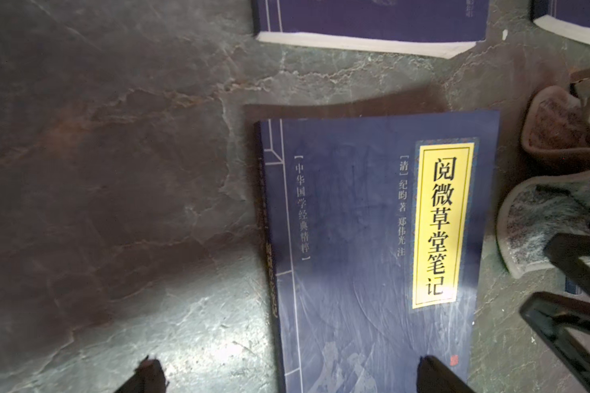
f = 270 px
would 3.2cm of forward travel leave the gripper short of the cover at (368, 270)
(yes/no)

yes

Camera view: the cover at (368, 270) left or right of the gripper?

right

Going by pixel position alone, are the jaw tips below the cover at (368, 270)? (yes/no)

yes

